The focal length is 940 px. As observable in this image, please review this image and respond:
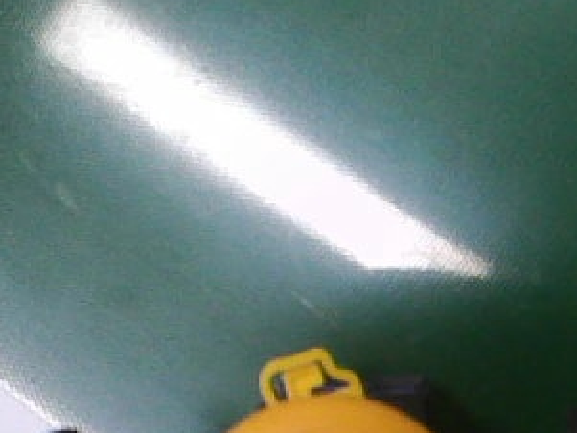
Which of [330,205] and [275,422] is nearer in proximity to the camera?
[275,422]

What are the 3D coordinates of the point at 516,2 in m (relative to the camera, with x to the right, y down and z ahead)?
(0.045, -0.042, 0.185)

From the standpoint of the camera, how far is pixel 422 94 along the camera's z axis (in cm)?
18.7

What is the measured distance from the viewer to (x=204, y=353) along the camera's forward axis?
191 millimetres

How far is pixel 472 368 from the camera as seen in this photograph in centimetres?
18.2

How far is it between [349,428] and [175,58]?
0.334 feet

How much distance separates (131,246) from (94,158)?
0.066 ft

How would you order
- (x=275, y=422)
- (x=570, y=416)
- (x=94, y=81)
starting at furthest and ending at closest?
(x=94, y=81) > (x=570, y=416) > (x=275, y=422)

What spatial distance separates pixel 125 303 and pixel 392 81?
71mm

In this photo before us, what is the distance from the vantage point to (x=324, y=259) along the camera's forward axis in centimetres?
18.8

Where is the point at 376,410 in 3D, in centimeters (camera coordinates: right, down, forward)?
(1.2, 2.6, 12.4)

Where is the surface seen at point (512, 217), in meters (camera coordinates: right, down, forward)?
(0.044, 0.000, 0.183)

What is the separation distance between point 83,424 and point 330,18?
97 mm

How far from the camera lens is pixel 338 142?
0.621 ft

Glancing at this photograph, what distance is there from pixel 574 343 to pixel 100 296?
0.314 ft

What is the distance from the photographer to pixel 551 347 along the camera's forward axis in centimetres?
18.0

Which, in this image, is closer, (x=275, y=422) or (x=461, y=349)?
(x=275, y=422)

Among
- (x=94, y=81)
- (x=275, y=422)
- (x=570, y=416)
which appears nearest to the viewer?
(x=275, y=422)

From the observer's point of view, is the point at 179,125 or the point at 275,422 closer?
the point at 275,422

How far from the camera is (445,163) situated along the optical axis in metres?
0.186

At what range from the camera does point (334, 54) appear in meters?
0.191

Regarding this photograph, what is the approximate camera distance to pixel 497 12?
186 millimetres

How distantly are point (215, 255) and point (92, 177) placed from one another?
3.1 cm
